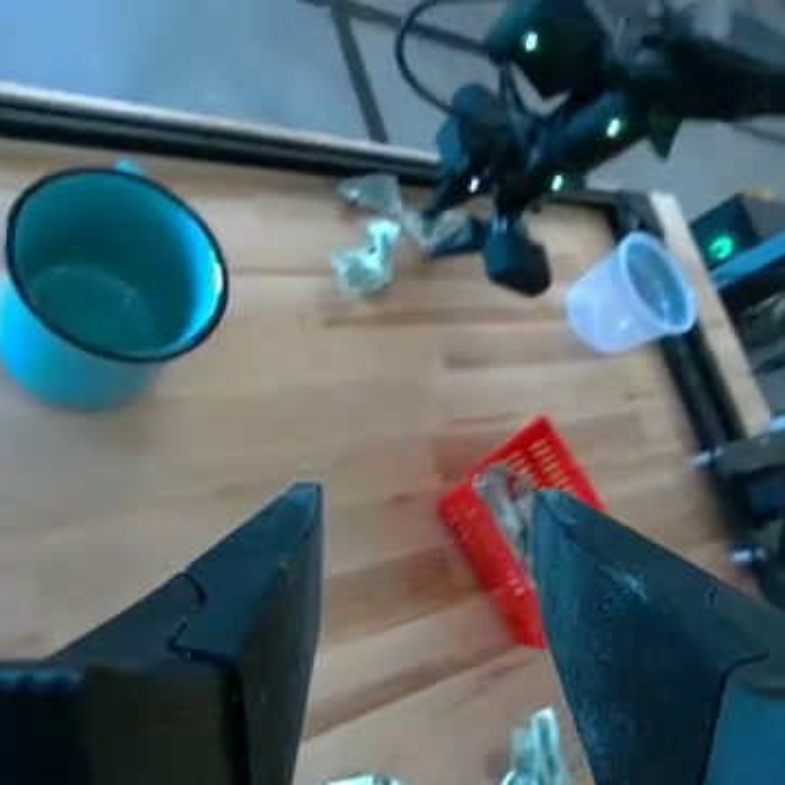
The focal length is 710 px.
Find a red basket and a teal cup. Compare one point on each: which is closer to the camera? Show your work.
Red basket: pixel (533, 452), depth ≈ 57.6 cm
Teal cup: pixel (115, 288), depth ≈ 44.3 cm
Comparison: 44.3 < 57.6
Closer: teal cup
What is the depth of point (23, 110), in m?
0.449
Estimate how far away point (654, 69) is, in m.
0.456
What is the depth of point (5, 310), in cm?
35.8
